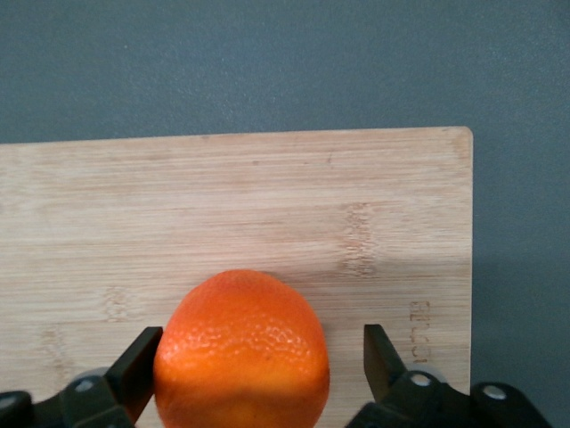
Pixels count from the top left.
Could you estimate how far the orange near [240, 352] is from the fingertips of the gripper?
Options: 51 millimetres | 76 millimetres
51 millimetres
